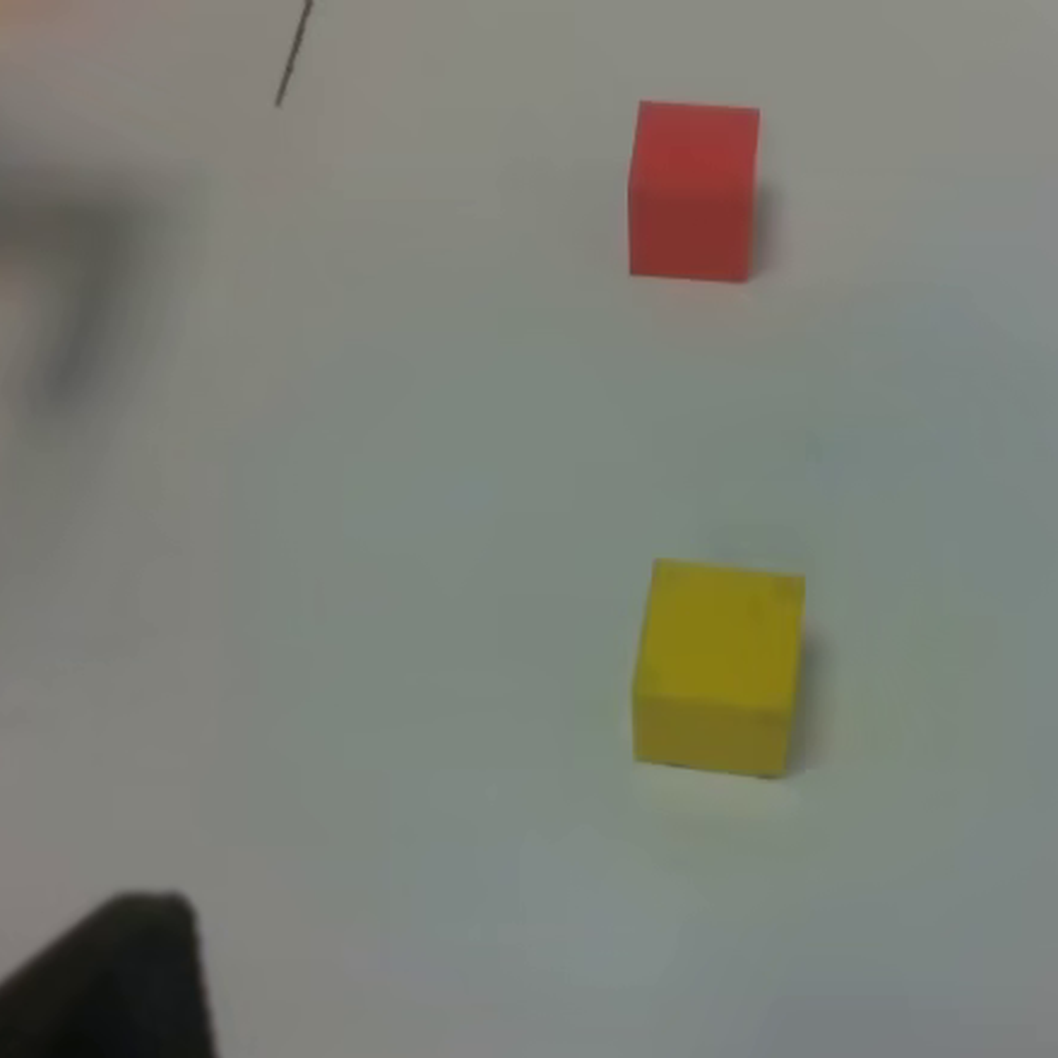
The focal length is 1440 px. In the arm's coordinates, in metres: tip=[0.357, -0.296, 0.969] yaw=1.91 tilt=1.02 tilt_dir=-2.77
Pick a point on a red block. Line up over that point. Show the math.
Red block: at (696, 150)
Spot straight below the gripper: below the picture
Offset right in the picture ≈ 0.004 m
Offset up in the picture ≈ 0.348 m
Picture right, in the arm's axes = (cos(yaw), sin(yaw)) = (cos(1.91), sin(1.91)) = (-0.333, 0.943)
Picture up, in the arm's axes = (-sin(yaw), cos(yaw)) = (-0.943, -0.333)
Move = offset right · picture right + offset up · picture up = 0.004 · (-0.333, 0.943) + 0.348 · (-0.943, -0.333) = (-0.329, -0.112) m
Goal = tip + move = (0.357, -0.296) + (-0.329, -0.112) = (0.028, -0.408) m
Distance to move = √((-0.329)² + (-0.112)²) = 0.348 m
Lined up before moving (within 0.02 m)? 0.348 ≥ 0.02, so no
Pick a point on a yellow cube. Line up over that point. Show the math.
Yellow cube: at (717, 667)
Spot straight below the gripper: below the picture
Offset right in the picture ≈ 0.005 m
Offset up in the picture ≈ 0.151 m
Picture right, in the arm's axes = (cos(yaw), sin(yaw)) = (cos(1.91), sin(1.91)) = (-0.333, 0.943)
Picture up, in the arm's axes = (-sin(yaw), cos(yaw)) = (-0.943, -0.333)
Move = offset right · picture right + offset up · picture up = 0.005 · (-0.333, 0.943) + 0.151 · (-0.943, -0.333) = (-0.144, -0.046) m
Goal = tip + move = (0.357, -0.296) + (-0.144, -0.046) = (0.213, -0.342) m
Distance to move = √((-0.144)² + (-0.046)²) = 0.151 m
Lined up before moving (within 0.02 m)? 0.151 ≥ 0.02, so no
